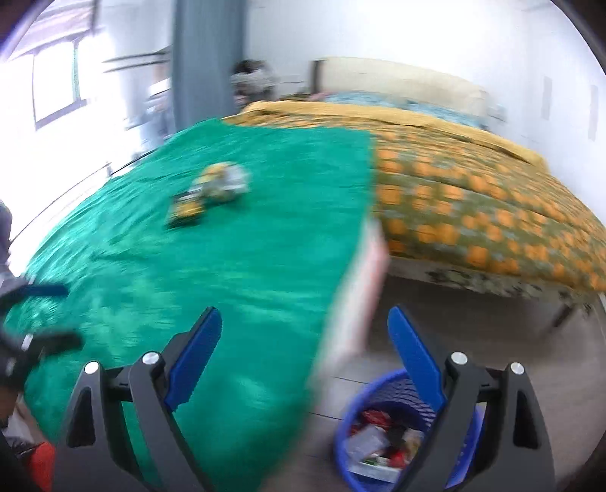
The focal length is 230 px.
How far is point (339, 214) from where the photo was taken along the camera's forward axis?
0.285m

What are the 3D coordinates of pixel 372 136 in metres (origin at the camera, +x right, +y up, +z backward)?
(0.211, 0.348, -0.623)

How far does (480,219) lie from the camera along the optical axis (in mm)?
399

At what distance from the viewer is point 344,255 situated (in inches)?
8.67

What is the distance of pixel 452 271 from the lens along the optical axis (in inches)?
21.36

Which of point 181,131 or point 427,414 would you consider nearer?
point 427,414

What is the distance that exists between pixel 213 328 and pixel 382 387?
1.220 feet

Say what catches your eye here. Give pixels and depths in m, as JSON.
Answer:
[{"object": "blue perforated plastic basket", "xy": [383, 386], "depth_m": 0.345}]

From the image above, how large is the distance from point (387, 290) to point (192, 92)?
6.347ft

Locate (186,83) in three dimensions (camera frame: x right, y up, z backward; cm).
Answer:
(-91.3, 131.5, -130.0)

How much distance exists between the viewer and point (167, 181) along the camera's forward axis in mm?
408

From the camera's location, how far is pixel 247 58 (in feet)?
6.421

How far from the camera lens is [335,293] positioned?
183mm

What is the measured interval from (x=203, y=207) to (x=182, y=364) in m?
0.284

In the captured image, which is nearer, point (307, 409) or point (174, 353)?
point (174, 353)

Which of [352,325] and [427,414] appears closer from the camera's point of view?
[352,325]

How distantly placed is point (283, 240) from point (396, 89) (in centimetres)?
221.7

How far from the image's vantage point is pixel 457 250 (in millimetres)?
410
